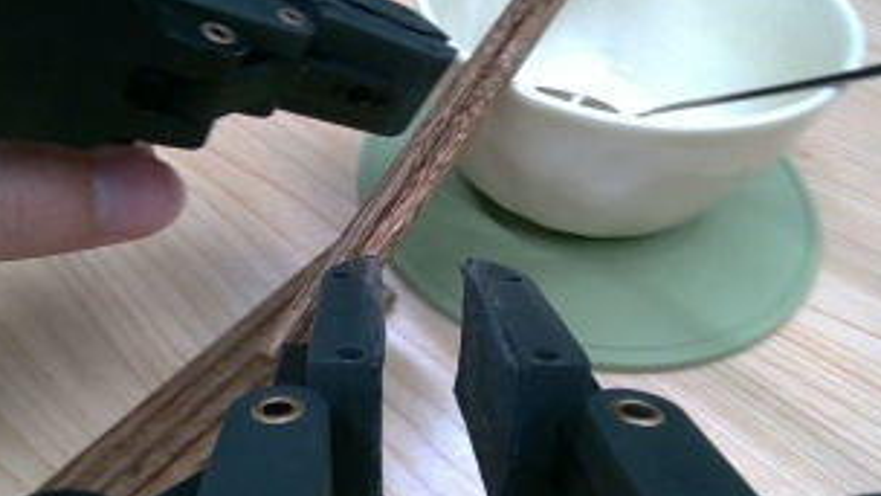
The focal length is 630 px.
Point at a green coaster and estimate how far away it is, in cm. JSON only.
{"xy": [667, 300], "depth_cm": 19.3}
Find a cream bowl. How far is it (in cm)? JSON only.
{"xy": [702, 21], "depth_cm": 21.3}
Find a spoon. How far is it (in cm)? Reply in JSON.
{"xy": [847, 76], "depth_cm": 14.9}
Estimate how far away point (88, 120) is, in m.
0.099
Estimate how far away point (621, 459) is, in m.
0.063
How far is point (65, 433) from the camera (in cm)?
17.1
